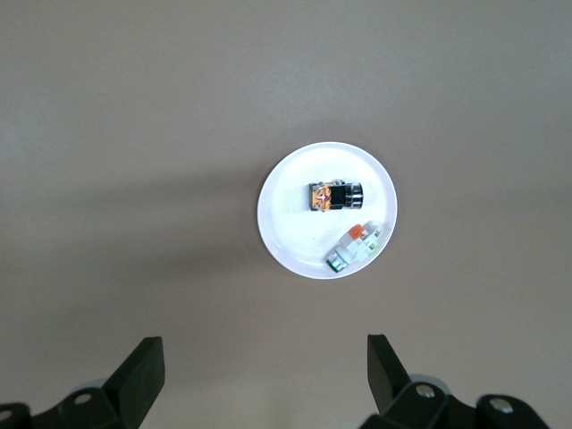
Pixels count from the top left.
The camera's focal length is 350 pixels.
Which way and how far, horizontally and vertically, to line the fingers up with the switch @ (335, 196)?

Shift 74 mm to the right and 52 mm up.

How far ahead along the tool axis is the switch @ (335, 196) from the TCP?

283 mm in the pointing direction.

